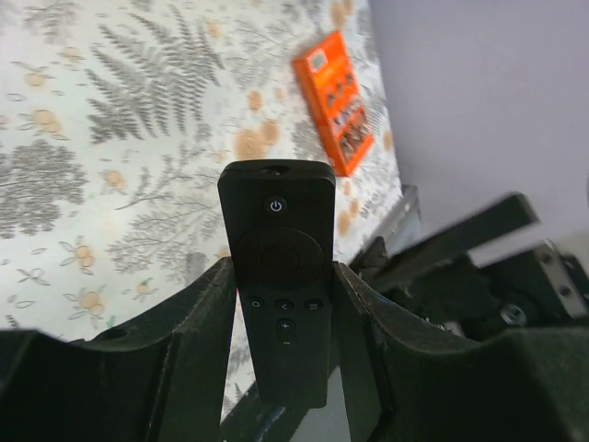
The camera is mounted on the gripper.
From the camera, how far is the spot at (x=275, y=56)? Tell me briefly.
I'd say 41.9 centimetres.
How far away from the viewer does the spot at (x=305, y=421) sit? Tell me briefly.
It's 49.3 centimetres away.
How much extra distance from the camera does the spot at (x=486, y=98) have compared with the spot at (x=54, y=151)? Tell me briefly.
Around 36.4 centimetres deeper.
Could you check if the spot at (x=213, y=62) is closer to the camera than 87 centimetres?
Yes
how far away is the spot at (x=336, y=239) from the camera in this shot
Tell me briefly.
Around 53.9 centimetres.
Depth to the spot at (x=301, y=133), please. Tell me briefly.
Around 46.2 centimetres.
